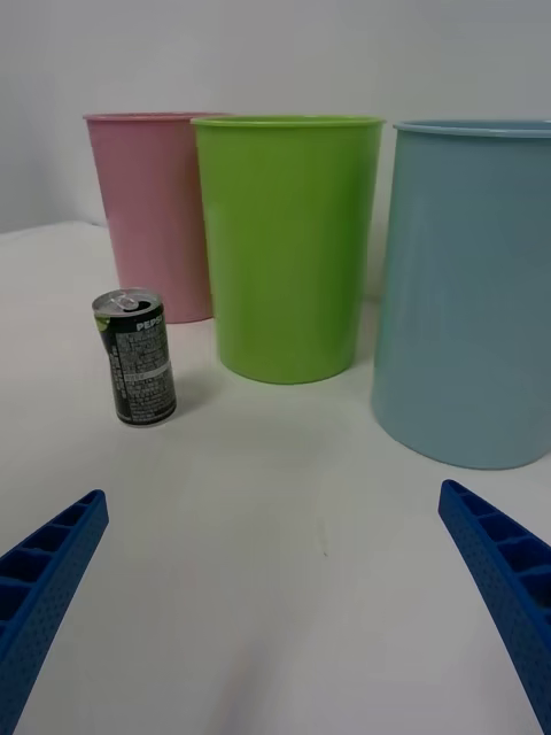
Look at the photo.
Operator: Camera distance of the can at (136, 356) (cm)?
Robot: 34.1 cm
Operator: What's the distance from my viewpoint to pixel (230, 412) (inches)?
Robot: 15.6 in
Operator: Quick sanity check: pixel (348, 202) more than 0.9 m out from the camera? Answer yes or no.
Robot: No
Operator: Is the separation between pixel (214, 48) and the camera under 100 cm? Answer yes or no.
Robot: Yes
